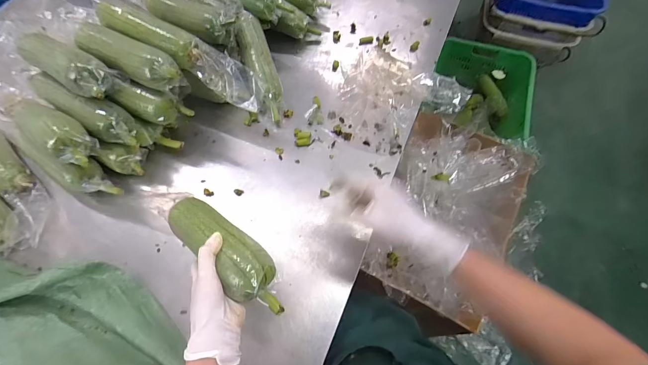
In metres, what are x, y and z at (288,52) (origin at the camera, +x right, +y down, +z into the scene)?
(-0.083, -0.302, 0.759)

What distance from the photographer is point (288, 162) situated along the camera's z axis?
2.040ft

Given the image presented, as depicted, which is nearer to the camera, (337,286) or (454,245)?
(454,245)

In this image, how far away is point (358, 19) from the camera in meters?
0.801

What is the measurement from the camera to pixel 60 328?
1.518 feet

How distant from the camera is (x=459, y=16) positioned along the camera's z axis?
5.830 ft

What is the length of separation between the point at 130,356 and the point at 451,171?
70.0 cm

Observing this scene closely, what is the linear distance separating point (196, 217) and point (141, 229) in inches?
7.75

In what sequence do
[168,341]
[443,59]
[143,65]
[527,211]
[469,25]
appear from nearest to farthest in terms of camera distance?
[168,341] → [143,65] → [527,211] → [443,59] → [469,25]

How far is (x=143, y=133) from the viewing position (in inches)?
23.19

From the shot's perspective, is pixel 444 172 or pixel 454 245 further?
pixel 444 172

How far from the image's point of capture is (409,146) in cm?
85.0

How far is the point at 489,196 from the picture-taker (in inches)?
33.23

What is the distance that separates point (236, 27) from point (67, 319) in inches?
23.59

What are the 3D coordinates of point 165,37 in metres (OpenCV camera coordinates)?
(-0.273, -0.249, 0.555)

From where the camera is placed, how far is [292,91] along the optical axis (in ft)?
2.321

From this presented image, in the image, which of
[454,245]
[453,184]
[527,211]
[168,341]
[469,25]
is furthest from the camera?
[469,25]

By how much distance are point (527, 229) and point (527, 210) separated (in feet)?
0.245

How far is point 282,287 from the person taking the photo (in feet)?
1.691

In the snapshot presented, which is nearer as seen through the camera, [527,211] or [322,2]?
[322,2]

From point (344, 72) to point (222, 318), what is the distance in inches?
21.72

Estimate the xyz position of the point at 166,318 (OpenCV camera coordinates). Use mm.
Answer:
(-242, 208, 489)

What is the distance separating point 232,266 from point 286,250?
17.4cm
